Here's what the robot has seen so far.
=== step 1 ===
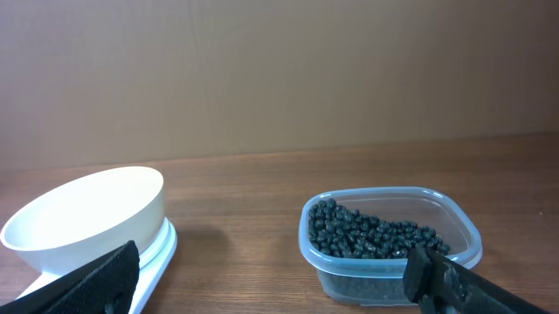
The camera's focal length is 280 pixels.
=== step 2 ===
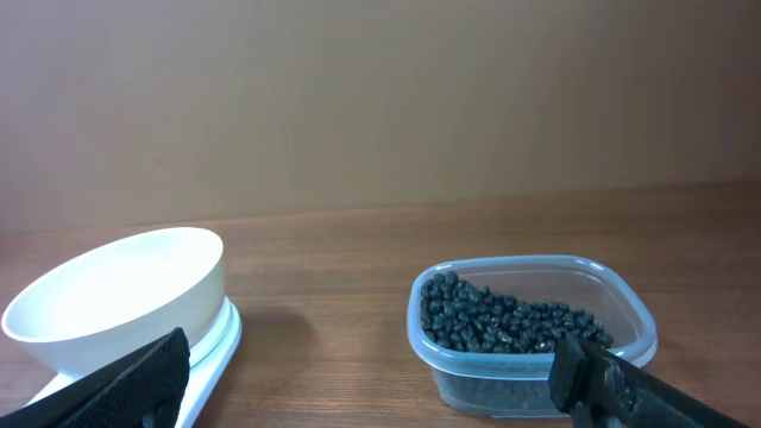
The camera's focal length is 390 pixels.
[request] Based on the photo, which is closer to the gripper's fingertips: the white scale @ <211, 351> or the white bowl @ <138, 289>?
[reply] The white scale
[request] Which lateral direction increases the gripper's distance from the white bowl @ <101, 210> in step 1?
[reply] Right
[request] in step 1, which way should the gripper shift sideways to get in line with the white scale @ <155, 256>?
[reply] Left
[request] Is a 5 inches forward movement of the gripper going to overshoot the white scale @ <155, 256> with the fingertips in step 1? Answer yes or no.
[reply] No
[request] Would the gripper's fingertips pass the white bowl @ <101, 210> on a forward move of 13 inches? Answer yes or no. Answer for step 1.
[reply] Yes
